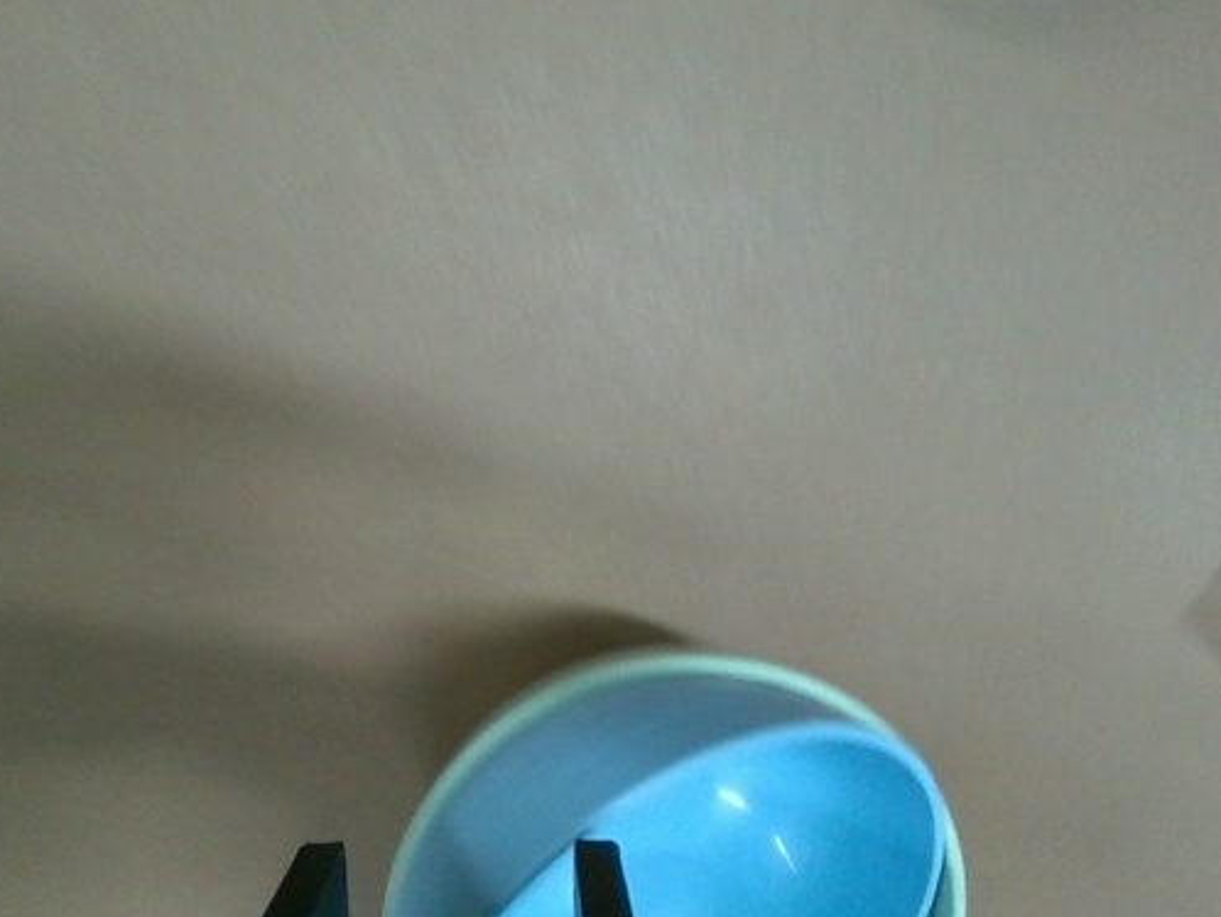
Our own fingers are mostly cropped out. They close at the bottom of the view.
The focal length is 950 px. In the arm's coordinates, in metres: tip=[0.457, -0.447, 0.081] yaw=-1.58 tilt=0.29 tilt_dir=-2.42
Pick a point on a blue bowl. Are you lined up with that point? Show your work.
Blue bowl: pixel (758, 866)
Where the gripper would land: (414, 680)
Error right in the image ≈ 0.086 m
Error up in the image ≈ -0.053 m
Image right, in the arm's axes = (cos(yaw), sin(yaw)) = (cos(-1.58), sin(-1.58)) = (-0.009, -1.000)
Image up, in the arm's axes = (-sin(yaw), cos(yaw)) = (1.000, -0.009)
Move = error right * image right + error up * image up = 0.086 * (-0.009, -1.000) + (-0.053) * (1.000, -0.009) = (-0.054, -0.086) m
Target = tip + move = (0.457, -0.447) + (-0.054, -0.086) = (0.403, -0.533) m
Distance to move = sqrt((-0.054)^2 + (-0.086)^2) = 0.102 m
Lined up (within 0.02 m)? 0.102 >= 0.02, so no
